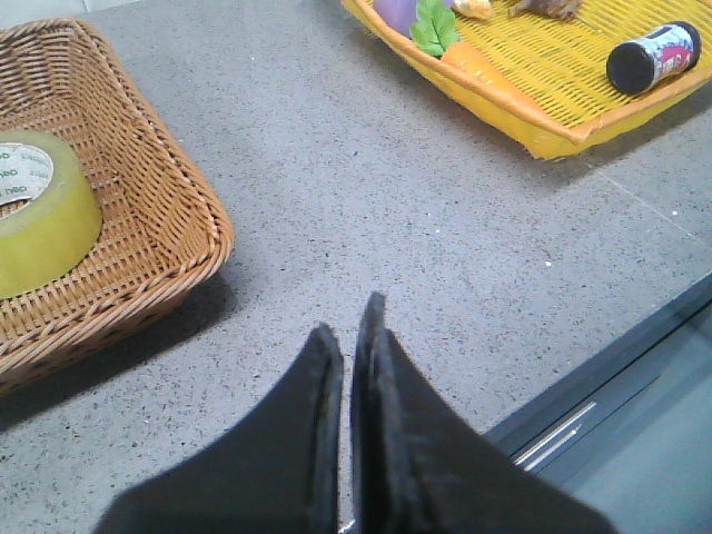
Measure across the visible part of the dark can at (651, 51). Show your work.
Real size: about 4.1 cm
Endpoints: (644, 35), (663, 78)
Size in the image = sqrt((663 - 644)^2 + (78 - 35)^2) = 47 px
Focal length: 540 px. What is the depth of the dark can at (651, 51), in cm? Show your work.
Distance from the camera = focal length * real size / size in the image = 540 * 4.1 / 47 = 47.1 cm
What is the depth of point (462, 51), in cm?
49.2
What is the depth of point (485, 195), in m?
0.43
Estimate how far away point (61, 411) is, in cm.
30.9
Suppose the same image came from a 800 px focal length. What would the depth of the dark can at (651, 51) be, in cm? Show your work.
Distance from the camera = focal length * real size / size in the image = 800 * 4.1 / 47 = 69.8 cm
